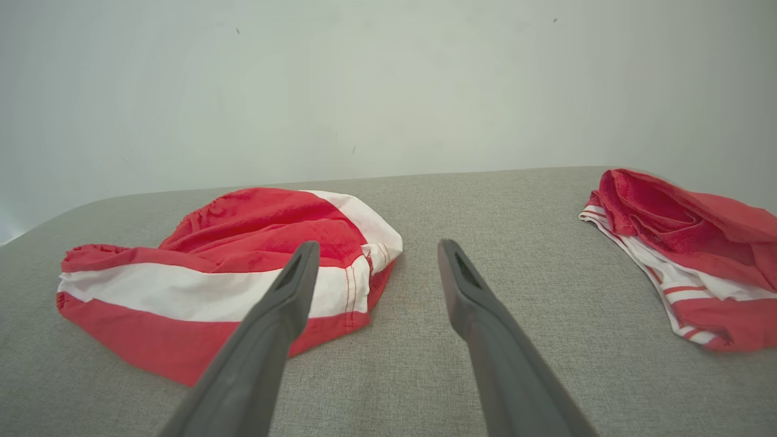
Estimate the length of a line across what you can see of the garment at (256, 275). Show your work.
Actual span ≈ 25.2 cm
Edge pixels: (91, 334), (392, 228)
Span in pixels = √((392 − 91)² + (334 − 228)²) = 319 px
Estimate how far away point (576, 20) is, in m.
0.500
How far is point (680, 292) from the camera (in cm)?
20.2
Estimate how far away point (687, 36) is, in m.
0.492
